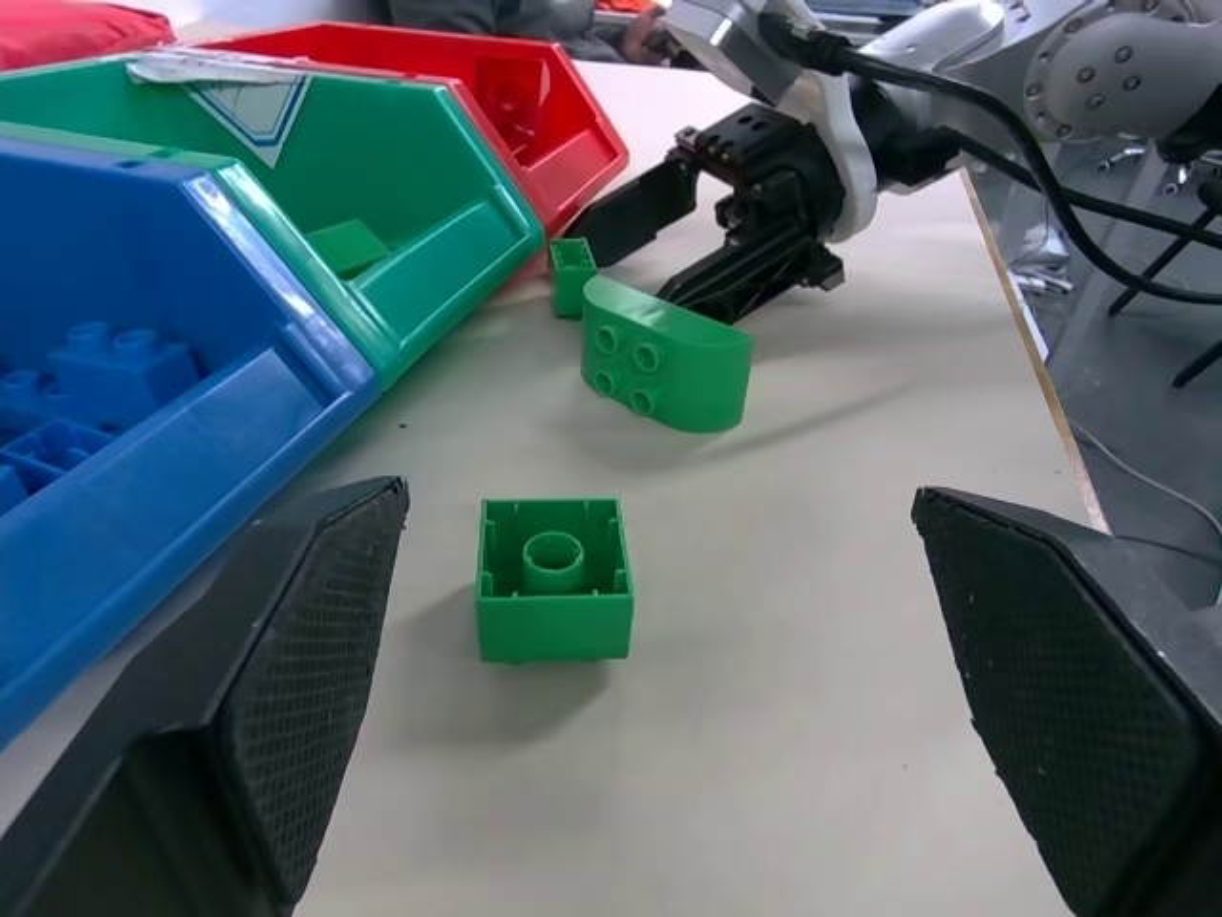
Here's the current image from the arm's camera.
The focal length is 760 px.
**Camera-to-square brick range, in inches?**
6.1 inches

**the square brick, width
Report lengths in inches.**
1.2 inches

